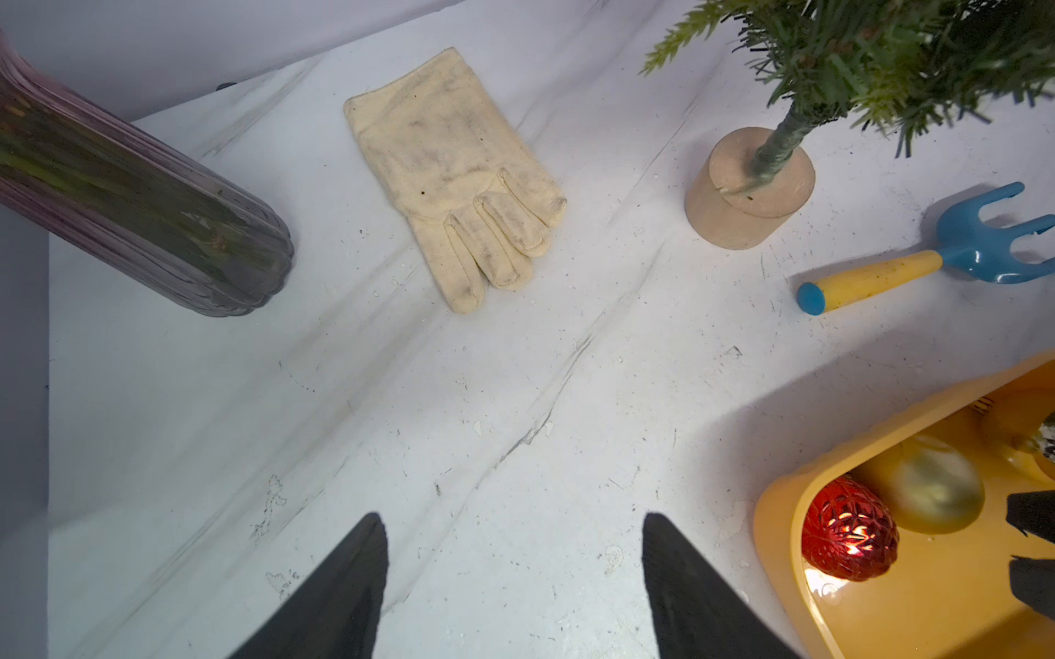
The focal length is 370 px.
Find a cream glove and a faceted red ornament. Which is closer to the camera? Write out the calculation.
Cream glove: at (481, 202), depth ≈ 33.6 cm
Faceted red ornament: at (848, 529), depth ≈ 22.0 cm
Compare the depths: 22.0 < 33.6
Closer: faceted red ornament
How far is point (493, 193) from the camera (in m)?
0.339
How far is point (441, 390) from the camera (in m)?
0.302
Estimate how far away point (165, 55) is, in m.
0.388
